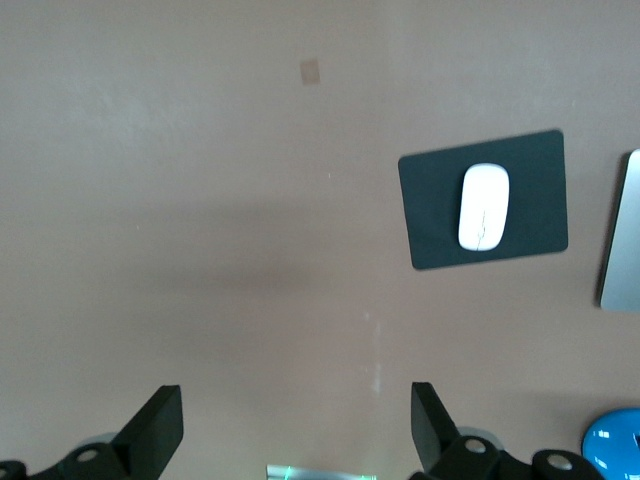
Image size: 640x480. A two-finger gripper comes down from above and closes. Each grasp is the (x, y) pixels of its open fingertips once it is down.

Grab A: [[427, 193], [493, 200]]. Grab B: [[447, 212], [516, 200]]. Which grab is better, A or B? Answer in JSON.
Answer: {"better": "B", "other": "finger_hits_object"}

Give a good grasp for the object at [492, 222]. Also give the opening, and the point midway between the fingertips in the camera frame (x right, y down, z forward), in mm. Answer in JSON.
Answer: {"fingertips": [[451, 206], [511, 207]], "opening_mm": 78, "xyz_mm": [210, -49, 513]}

